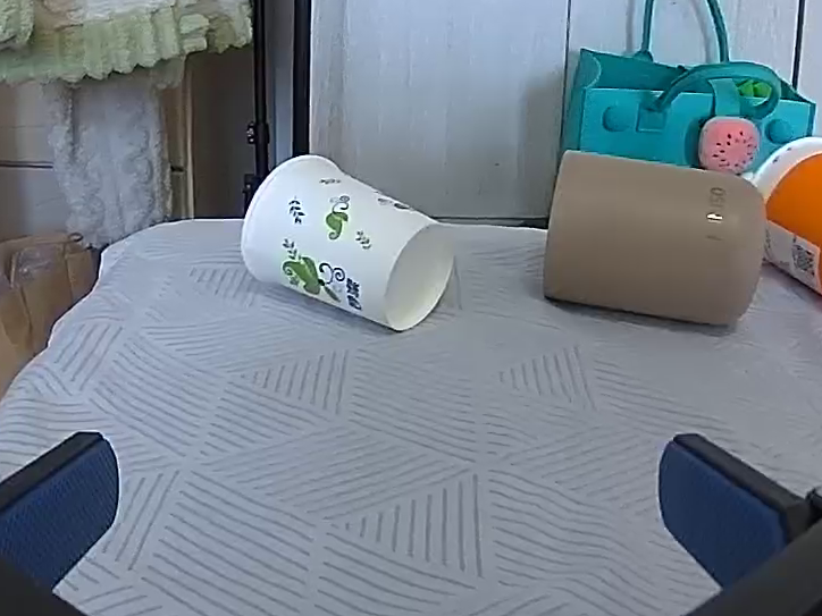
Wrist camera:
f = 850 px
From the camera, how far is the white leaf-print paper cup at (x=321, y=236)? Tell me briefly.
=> 14.8 inches, roughly.
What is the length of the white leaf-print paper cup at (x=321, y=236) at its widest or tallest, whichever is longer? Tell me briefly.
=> around 3.8 inches
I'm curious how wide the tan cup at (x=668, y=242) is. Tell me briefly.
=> Around 2.8 inches, I'd say.
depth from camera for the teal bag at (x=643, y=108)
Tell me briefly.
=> Roughly 35.1 inches from the viewpoint.
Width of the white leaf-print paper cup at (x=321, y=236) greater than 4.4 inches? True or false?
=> False
